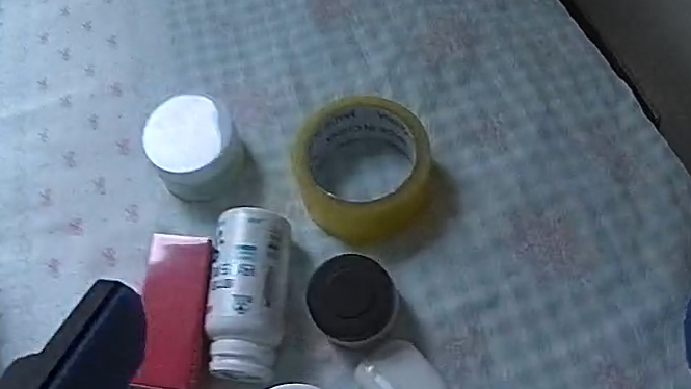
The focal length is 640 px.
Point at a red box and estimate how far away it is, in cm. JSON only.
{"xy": [173, 320], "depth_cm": 36.0}
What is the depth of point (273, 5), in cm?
56.8
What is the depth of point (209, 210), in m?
0.449
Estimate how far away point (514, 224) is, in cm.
43.9
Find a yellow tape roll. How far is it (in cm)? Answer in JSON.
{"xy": [363, 164], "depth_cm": 47.0}
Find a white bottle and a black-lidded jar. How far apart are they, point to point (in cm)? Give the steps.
White bottle: pixel (245, 291), depth ~ 36.8 cm
Black-lidded jar: pixel (352, 296), depth ~ 37.2 cm
Difference in the image plane ~ 6.5 cm
Depth difference = 37.2 - 36.8 = 0.4 cm
Distance = sqrt(difference in the image plane**2 + depth difference**2) = sqrt(6.5**2 + 0.4**2) = 6.5 cm
